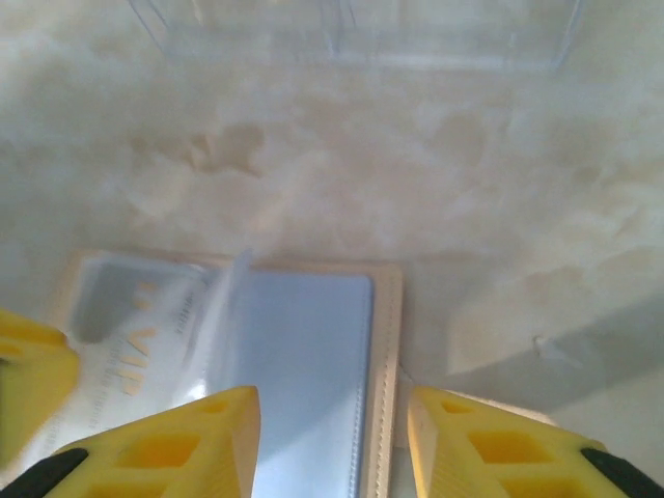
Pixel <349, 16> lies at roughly 7.8 inches from the camera.
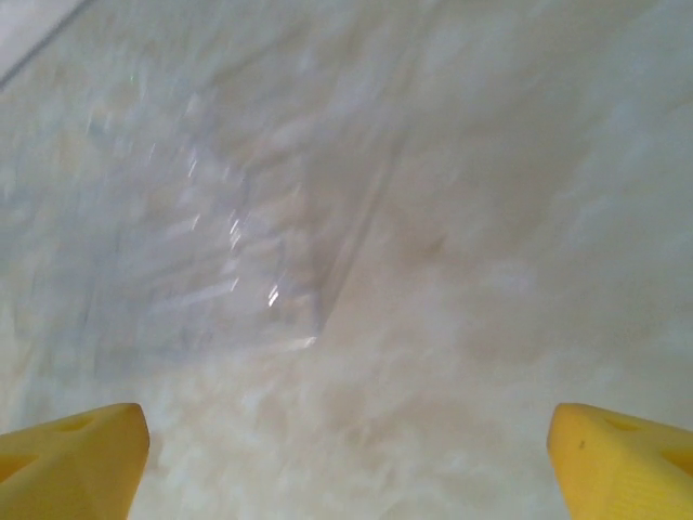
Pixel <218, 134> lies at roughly 11.0 inches from the camera.
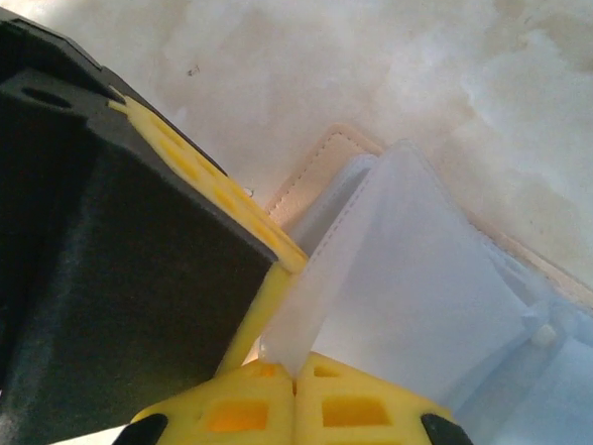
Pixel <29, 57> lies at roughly 2.5 inches from the camera.
